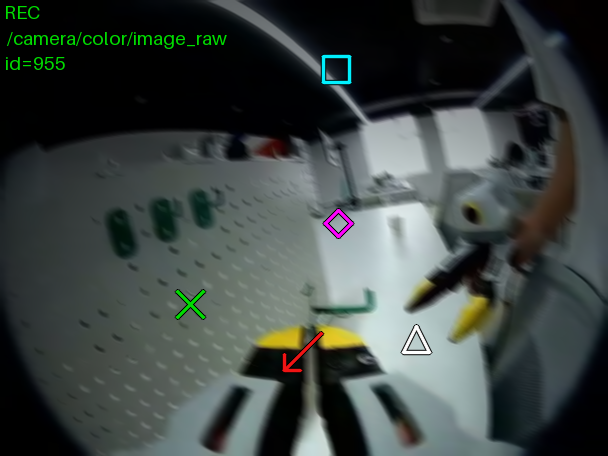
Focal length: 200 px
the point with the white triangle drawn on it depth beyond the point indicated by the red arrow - 24.2 cm.
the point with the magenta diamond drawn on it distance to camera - 156.2 cm.
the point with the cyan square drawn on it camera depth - 255.5 cm.
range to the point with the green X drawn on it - 18.5 cm.
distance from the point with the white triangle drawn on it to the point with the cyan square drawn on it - 372.4 cm.
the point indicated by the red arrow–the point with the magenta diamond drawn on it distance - 152.7 cm.
